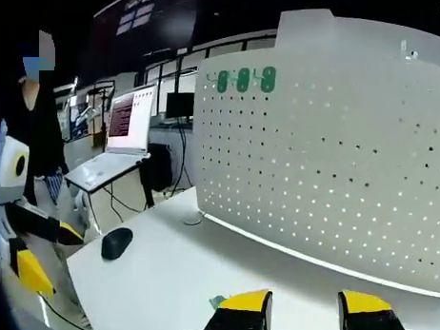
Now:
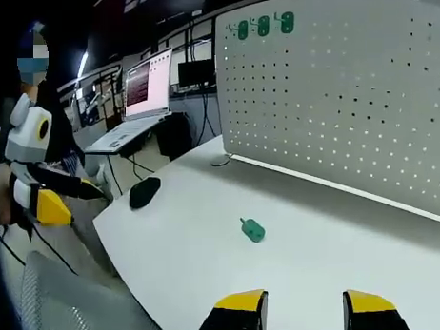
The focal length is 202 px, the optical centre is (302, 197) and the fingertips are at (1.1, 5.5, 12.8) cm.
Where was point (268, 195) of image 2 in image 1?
[237, 264]
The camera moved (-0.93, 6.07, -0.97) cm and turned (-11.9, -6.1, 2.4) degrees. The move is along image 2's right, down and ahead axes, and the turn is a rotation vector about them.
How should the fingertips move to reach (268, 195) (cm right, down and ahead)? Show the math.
In image 1: (237, 264)
Lens distortion: too large to triangulate
Depth: about 37.6 cm
Right of the camera: about -6.5 cm
Down from the camera: about -0.4 cm
From the fingertips = (right, down, depth) - fingertips = (-6.5, -0.4, 37.6) - (1.1, 5.5, 12.8) = (-7.6, -5.9, 24.8) cm
Between the fingers? no
